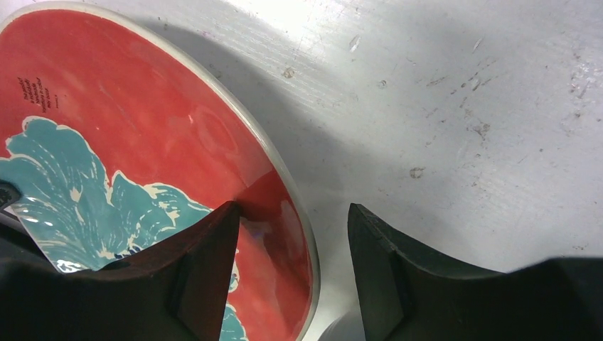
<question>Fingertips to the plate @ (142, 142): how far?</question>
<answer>8.5 centimetres.</answer>
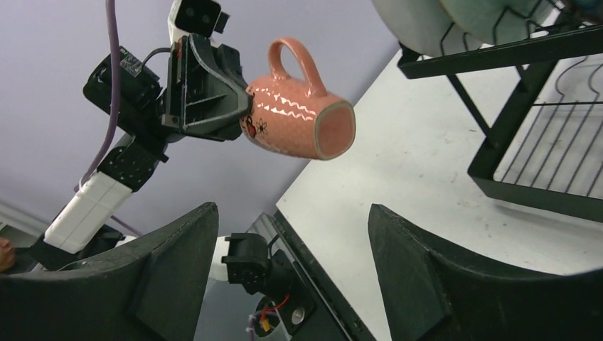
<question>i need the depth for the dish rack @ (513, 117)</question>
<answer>41.1 centimetres.</answer>
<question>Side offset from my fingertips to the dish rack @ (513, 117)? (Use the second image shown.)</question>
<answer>29.2 centimetres to the right.</answer>
